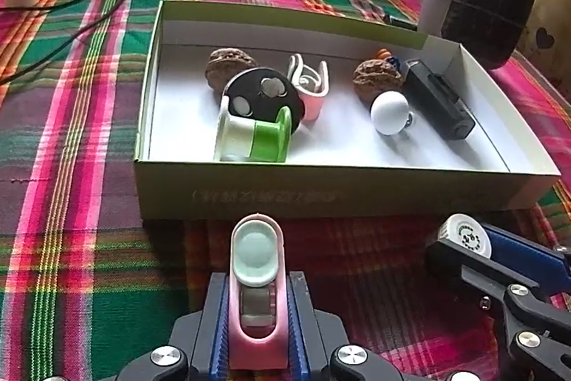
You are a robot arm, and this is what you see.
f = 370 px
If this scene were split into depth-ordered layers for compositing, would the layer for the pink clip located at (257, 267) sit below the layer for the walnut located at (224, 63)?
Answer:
no
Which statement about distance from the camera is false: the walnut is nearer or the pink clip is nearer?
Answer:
the walnut is nearer
